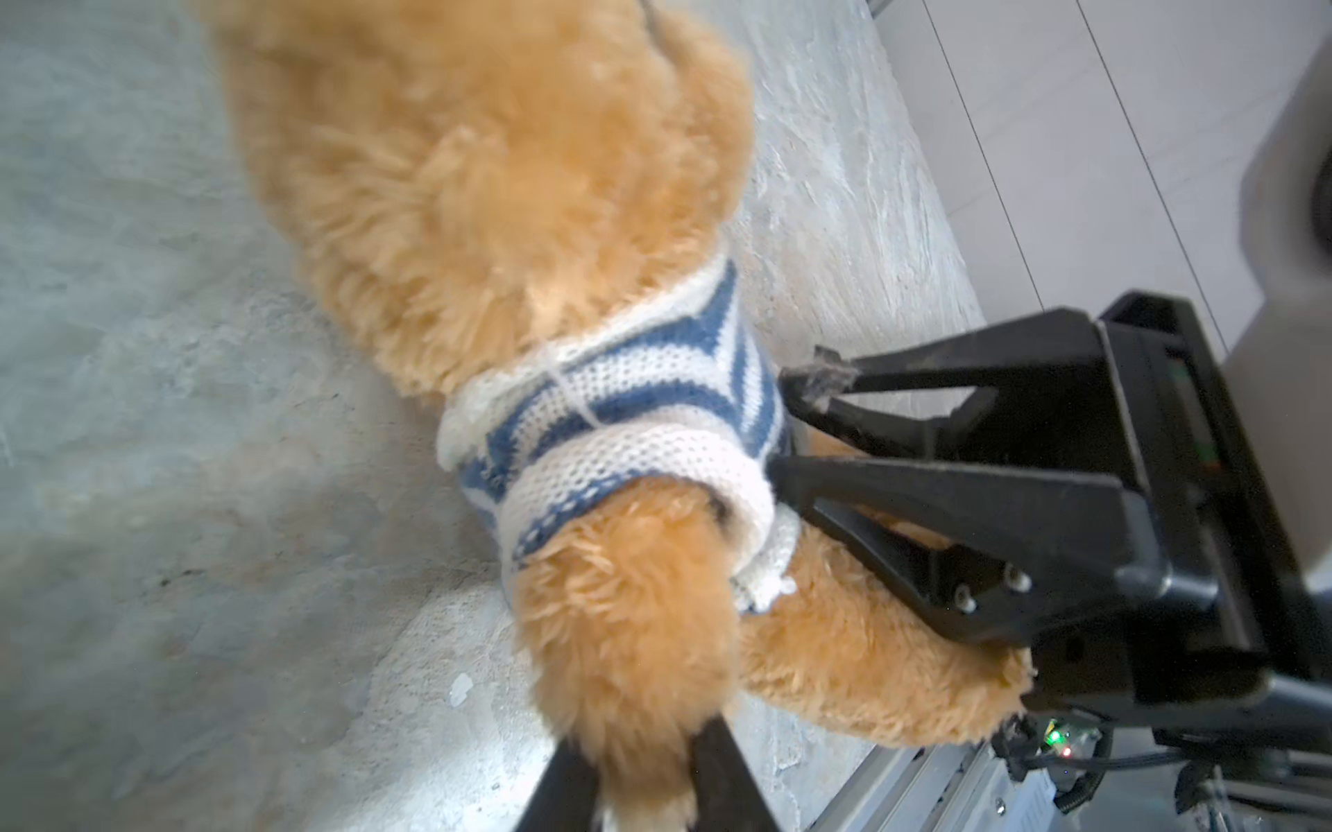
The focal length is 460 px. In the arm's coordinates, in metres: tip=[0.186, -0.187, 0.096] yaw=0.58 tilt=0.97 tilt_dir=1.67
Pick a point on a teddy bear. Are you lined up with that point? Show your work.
Teddy bear: pixel (497, 157)
Where the gripper would land, going straight down: (493, 679)
Offset right in the picture: about -0.048 m
Offset up in the picture: about 0.076 m
Picture right, in the arm's axes = (cos(yaw), sin(yaw)) = (cos(0.58), sin(0.58)) = (0.836, 0.548)
Picture up, in the arm's axes = (-sin(yaw), cos(yaw)) = (-0.548, 0.836)
Move = offset right * picture right + offset up * picture up = -0.048 * (0.836, 0.548) + 0.076 * (-0.548, 0.836) = (-0.082, 0.037) m
New position = tip + move = (0.186, -0.187) + (-0.082, 0.037) = (0.104, -0.150) m
Distance to move = sqrt((-0.082)^2 + 0.037^2) = 0.090 m
Lined up (within 0.02 m)? 0.090 >= 0.02, so no
